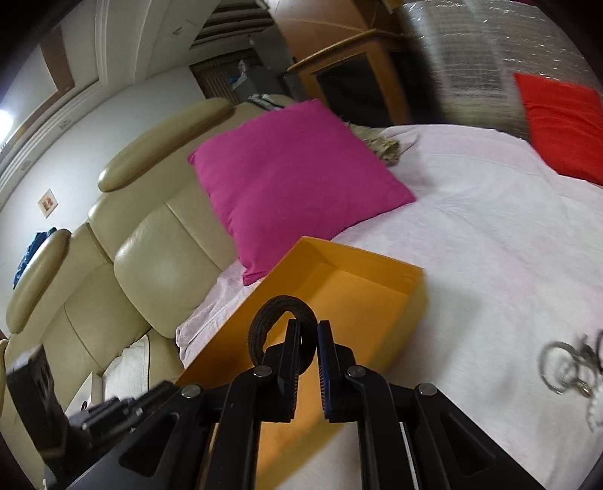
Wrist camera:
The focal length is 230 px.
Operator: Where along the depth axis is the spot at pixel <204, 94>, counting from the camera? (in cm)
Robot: The spot at pixel <204, 94> sits about 310.7 cm away.
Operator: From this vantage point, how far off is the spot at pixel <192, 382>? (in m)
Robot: Close to 0.285 m.
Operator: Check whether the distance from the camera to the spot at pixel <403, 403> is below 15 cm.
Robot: Yes
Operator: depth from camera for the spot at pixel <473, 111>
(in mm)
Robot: It's 581 mm away.
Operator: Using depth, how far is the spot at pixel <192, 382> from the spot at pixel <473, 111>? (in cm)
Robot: About 119.6 cm apart.
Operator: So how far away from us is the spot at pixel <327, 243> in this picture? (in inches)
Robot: 12.4 in or so.
